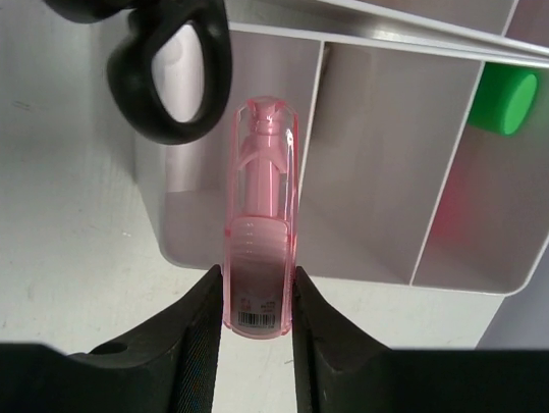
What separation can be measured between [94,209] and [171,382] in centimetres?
17.4

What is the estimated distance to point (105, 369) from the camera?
42 millimetres

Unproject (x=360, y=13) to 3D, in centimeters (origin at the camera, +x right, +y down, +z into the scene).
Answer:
(2.7, -6.2, 13.1)

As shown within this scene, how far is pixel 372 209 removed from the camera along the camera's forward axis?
0.188 m

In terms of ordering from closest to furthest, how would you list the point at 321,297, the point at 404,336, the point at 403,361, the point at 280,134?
the point at 403,361, the point at 321,297, the point at 280,134, the point at 404,336

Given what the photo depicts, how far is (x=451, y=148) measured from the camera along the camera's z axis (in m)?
0.147

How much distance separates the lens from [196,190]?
232 millimetres

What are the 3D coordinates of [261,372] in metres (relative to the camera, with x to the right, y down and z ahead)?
(-0.011, 0.143, 0.336)

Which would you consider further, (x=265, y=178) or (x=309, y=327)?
(x=265, y=178)

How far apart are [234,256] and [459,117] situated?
0.094 meters

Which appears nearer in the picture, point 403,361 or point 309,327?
point 403,361

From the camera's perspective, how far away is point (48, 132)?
0.621ft

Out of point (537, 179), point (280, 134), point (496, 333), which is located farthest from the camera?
point (496, 333)

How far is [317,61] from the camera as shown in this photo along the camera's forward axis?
13.4 centimetres

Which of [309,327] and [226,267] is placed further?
[226,267]

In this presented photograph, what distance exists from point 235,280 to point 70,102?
0.122 metres

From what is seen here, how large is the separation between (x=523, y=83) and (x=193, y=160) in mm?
159

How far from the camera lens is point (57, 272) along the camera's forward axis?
22.0 centimetres

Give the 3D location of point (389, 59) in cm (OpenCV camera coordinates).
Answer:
(4.9, -6.2, 17.2)

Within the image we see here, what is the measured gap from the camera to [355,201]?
199 millimetres

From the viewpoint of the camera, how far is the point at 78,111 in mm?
191

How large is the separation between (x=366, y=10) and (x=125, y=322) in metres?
0.225

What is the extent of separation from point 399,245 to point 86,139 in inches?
6.22
